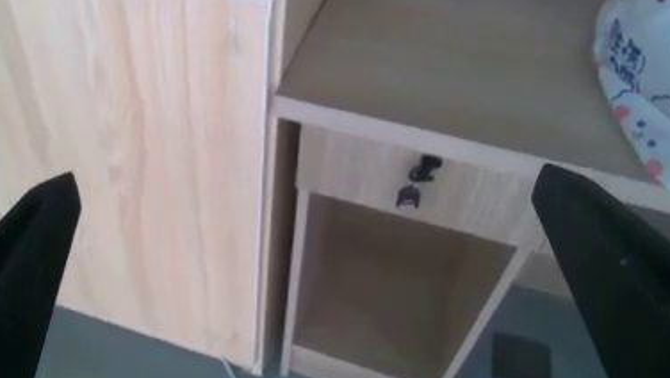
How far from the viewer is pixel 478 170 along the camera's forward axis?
0.599m

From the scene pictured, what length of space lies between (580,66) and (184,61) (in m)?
0.413

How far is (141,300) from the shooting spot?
2.960ft

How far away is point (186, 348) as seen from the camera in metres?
1.042

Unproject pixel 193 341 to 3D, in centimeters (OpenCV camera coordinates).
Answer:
(-23.8, 25.8, 95.1)

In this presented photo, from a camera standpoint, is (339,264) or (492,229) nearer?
(492,229)

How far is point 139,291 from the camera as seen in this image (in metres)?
0.881

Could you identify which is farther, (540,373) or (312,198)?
(540,373)

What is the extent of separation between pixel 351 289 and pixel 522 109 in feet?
1.758

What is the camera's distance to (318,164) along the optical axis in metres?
0.639

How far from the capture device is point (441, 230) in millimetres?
1155

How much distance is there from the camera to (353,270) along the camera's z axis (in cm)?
107.5

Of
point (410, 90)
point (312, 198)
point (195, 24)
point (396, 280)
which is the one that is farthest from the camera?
point (396, 280)

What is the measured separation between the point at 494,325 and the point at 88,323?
2.530 feet

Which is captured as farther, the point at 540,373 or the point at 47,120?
the point at 540,373

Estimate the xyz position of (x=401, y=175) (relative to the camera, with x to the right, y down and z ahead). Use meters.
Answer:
(0.067, -0.012, 0.620)

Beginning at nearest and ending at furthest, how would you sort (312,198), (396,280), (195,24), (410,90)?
1. (195,24)
2. (410,90)
3. (312,198)
4. (396,280)

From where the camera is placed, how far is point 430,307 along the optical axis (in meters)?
1.048

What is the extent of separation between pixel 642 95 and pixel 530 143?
11.0 cm

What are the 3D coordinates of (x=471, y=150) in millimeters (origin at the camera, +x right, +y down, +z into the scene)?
(125, -34, 570)

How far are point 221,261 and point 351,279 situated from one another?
1.127 ft

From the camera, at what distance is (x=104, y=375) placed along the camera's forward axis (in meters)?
0.986

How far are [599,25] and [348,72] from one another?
27.7 centimetres
